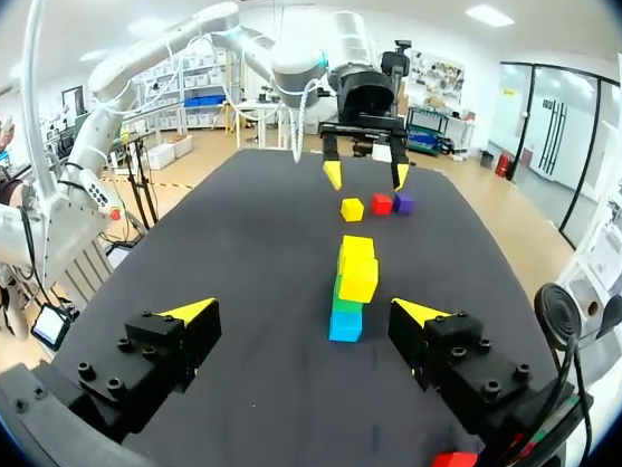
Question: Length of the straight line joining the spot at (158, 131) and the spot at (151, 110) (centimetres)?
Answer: Looks like 88.1 cm.

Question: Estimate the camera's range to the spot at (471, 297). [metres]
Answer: Approximately 0.280 m.

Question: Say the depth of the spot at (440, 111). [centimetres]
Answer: Roughly 352.6 cm.

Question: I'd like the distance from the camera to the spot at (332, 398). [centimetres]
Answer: The camera is 18.3 cm from the spot at (332, 398).

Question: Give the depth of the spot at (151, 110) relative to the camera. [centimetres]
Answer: 224.0 cm.

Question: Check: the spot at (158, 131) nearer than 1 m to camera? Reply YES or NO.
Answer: NO

